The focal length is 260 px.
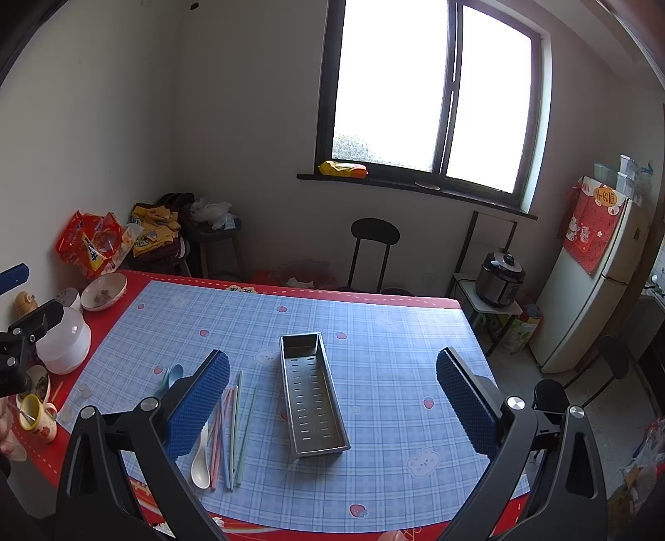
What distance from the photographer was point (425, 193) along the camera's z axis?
1.292 meters

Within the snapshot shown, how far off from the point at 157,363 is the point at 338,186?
3.778 feet

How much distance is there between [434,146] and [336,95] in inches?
24.86

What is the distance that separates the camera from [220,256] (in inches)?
57.72

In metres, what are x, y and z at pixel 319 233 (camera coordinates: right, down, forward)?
(-0.061, -0.246, 1.431)

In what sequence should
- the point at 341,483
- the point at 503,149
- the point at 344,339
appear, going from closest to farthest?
the point at 341,483 → the point at 344,339 → the point at 503,149

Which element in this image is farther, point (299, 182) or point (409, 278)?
point (409, 278)

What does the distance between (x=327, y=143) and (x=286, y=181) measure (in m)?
0.307

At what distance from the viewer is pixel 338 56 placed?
3.176ft

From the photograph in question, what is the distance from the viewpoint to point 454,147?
1264mm

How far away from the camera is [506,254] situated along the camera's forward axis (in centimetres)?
123.6

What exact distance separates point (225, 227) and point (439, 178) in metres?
1.229

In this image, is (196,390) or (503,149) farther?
(503,149)

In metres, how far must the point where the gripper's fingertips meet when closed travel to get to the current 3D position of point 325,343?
0.494

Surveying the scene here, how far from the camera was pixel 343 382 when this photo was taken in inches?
20.36

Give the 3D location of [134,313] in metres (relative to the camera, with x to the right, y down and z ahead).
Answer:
(-0.590, 0.110, 0.598)

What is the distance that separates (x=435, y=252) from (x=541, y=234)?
2.939 feet

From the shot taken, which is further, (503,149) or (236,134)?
(503,149)

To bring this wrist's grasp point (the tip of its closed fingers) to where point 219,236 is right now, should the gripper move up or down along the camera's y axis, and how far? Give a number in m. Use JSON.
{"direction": "up", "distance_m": 0.234}

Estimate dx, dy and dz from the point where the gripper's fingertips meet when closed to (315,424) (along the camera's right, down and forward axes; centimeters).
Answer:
(-3.0, 24.3, 29.8)

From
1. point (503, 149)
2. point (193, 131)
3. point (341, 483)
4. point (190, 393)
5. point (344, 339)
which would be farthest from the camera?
point (503, 149)

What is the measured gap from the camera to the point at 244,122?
1.109 m

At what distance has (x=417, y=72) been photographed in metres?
1.019

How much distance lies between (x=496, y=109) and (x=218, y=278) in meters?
2.083

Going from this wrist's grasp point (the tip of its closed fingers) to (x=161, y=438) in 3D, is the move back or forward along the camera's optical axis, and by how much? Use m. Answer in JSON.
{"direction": "back", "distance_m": 0.071}

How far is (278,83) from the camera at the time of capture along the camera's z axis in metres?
1.005

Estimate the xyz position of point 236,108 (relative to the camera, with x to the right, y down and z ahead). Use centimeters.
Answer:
(-49.3, -88.0, 106.5)
